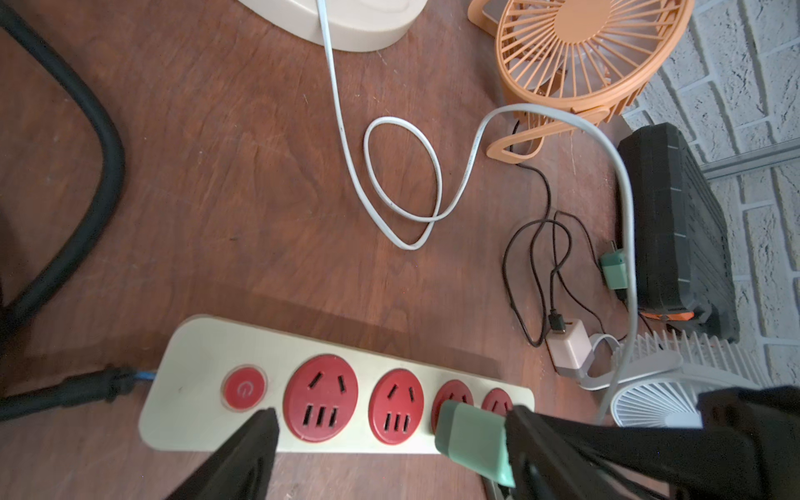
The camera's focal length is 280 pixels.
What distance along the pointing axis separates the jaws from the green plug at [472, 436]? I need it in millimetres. 32 millimetres along the approach axis.
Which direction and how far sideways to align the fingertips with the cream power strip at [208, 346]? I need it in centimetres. Just about 7.2 centimetres left.
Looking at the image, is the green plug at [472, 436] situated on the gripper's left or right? From what I can see, right.
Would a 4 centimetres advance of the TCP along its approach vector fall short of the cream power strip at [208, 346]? No.
